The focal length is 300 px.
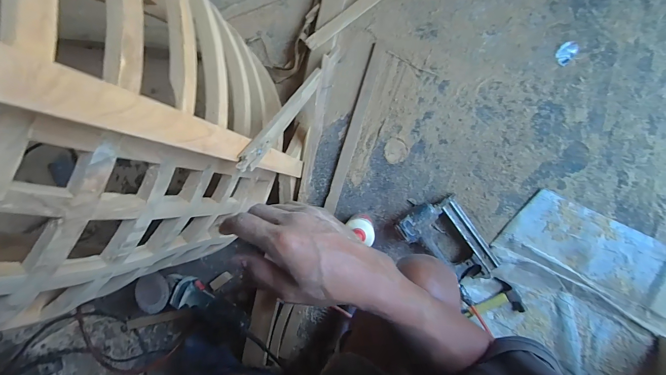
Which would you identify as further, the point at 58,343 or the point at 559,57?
the point at 58,343

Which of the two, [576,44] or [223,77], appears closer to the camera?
[223,77]

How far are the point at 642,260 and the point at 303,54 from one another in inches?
36.19

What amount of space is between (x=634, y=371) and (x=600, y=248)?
0.274 m

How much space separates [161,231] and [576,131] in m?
0.890

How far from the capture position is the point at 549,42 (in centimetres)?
72.7

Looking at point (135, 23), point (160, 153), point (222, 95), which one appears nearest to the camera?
point (135, 23)

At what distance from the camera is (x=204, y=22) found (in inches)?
17.15

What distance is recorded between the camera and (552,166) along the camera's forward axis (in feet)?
2.333

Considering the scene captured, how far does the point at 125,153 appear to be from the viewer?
308 millimetres

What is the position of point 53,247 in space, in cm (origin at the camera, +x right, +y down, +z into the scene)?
(-26.9, 5.8, 29.0)

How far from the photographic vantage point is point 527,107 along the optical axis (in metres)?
0.726

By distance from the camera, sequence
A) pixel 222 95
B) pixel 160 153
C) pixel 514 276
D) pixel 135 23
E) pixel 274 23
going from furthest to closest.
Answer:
pixel 274 23 > pixel 514 276 > pixel 222 95 > pixel 160 153 > pixel 135 23

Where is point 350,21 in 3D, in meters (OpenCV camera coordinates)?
(0.044, -0.418, 0.754)

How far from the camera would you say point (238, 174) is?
0.510 m

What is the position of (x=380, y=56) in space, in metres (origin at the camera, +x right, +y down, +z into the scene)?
(0.120, -0.331, 0.758)

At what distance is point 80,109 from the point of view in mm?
221

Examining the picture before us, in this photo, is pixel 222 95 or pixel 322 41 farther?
pixel 322 41

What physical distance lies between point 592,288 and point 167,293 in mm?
971

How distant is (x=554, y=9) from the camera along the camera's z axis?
733mm

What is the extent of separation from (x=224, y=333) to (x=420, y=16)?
0.937 m

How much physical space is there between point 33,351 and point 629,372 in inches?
58.33

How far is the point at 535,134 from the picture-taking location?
718mm
